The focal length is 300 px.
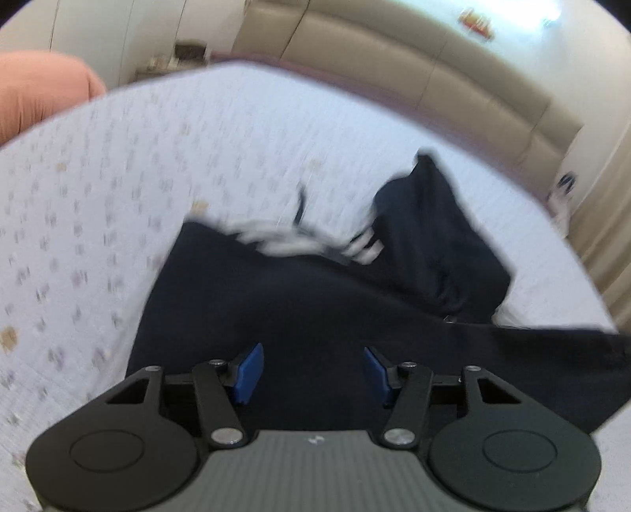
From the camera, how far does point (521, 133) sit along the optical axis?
43.75 inches

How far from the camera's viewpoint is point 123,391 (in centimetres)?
7.4

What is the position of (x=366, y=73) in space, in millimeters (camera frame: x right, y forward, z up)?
(233, 1075, 925)

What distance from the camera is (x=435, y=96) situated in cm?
109.5

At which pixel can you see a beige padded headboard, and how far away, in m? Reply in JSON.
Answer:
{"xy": [414, 75], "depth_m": 1.052}

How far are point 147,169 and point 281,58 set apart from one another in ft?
3.84

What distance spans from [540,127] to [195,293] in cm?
177.4

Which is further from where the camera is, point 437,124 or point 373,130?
point 437,124

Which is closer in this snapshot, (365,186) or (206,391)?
(206,391)

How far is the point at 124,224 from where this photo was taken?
0.23m

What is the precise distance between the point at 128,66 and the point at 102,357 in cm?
164.5

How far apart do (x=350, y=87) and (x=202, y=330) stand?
4.261 feet

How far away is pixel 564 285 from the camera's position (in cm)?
55.7

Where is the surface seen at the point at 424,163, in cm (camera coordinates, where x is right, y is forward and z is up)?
(20.5, 49.4, 21.6)

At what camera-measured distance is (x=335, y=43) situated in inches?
39.71

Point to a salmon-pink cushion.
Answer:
(36, 86)

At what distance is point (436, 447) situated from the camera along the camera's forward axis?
5.4cm

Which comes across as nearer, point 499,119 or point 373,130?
point 373,130

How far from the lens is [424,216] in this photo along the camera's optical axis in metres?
0.39
